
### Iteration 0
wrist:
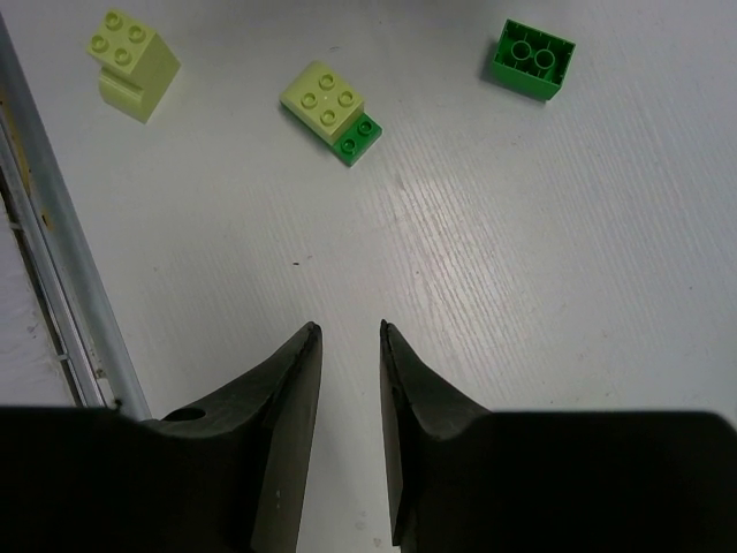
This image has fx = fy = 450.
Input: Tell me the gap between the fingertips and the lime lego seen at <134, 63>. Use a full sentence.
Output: The straight-line distance between the gripper tips and the lime lego seen at <134, 63> is 231 millimeters.
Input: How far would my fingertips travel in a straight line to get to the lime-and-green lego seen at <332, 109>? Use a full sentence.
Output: The gap from the gripper tips to the lime-and-green lego seen at <332, 109> is around 174 millimeters.

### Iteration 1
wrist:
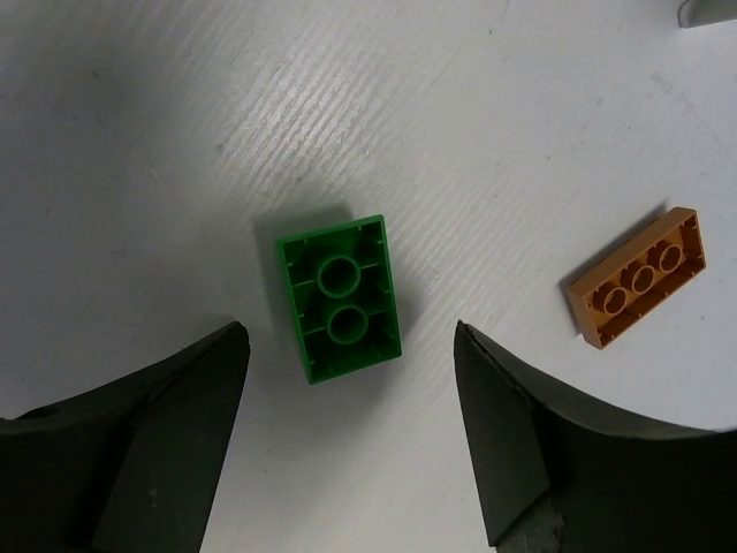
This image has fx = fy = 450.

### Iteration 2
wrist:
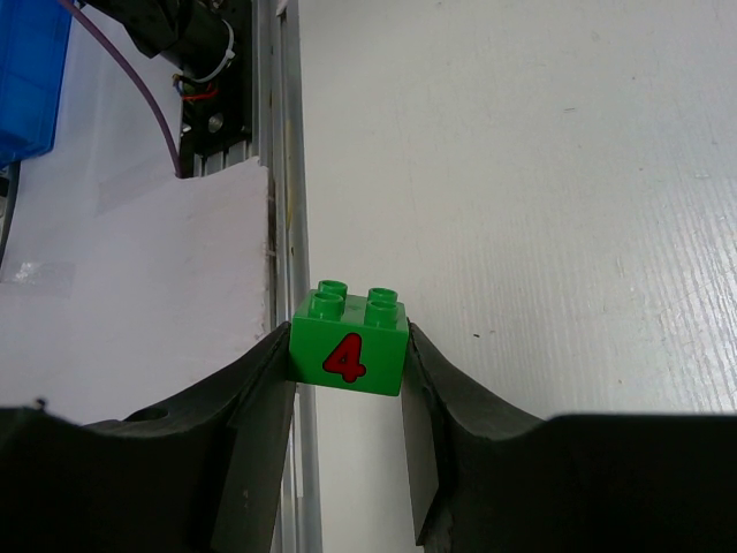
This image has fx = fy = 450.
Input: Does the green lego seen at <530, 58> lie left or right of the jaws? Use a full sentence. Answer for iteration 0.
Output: To reach the green lego seen at <530, 58>, the hand has to go right.
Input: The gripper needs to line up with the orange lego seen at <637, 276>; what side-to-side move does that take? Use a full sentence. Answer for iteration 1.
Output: The side offset from the fingertips to the orange lego seen at <637, 276> works out to 125 millimeters to the right.
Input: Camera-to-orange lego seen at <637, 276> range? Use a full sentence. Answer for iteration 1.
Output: The orange lego seen at <637, 276> is at a depth of 199 millimeters.
